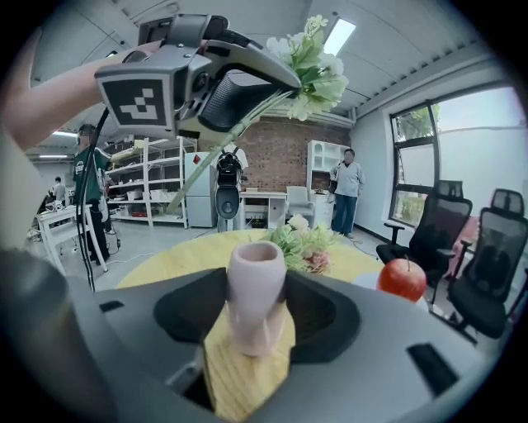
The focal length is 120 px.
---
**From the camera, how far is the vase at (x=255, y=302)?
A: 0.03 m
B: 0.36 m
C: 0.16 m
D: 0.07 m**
D

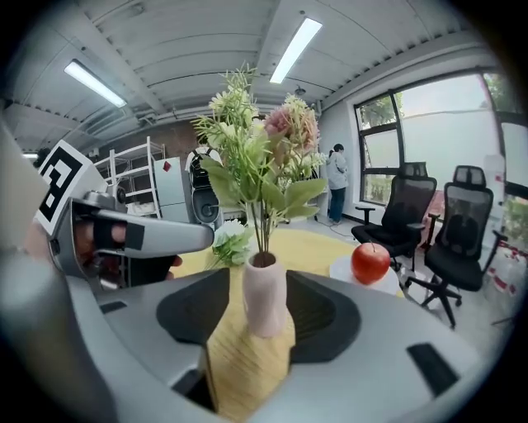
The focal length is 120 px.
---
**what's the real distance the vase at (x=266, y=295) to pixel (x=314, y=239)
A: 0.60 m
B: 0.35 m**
B

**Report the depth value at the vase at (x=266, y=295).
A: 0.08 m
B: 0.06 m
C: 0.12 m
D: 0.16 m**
C

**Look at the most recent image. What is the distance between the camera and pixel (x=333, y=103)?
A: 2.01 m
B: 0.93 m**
A

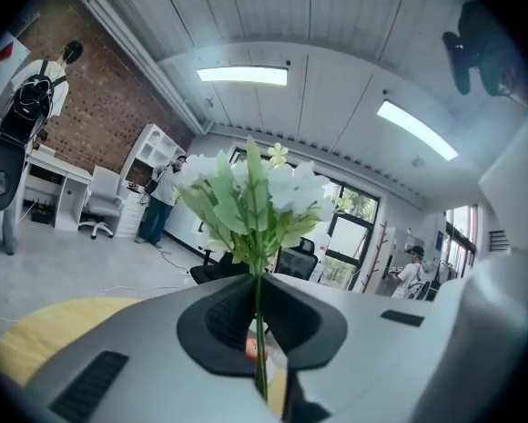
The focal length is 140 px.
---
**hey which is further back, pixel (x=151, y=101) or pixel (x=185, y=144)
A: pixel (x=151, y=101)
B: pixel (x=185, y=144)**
B

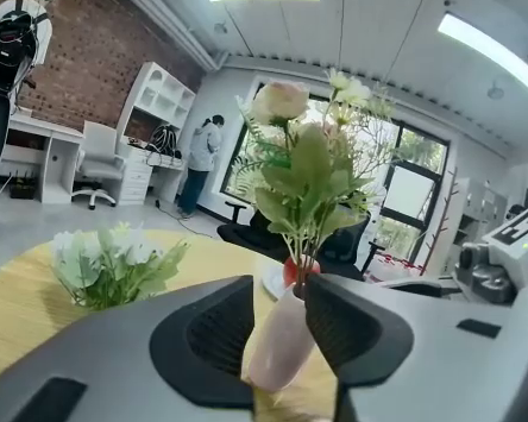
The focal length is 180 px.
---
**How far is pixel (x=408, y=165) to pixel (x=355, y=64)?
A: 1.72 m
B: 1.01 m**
A

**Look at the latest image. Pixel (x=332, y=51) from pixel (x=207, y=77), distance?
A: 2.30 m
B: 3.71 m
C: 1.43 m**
A

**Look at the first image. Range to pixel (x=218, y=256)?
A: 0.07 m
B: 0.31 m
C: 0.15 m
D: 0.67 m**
B

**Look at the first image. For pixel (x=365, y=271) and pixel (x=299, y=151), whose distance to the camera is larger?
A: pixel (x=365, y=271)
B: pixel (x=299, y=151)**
B

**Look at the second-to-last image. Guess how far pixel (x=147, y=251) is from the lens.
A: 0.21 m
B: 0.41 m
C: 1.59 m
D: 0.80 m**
C

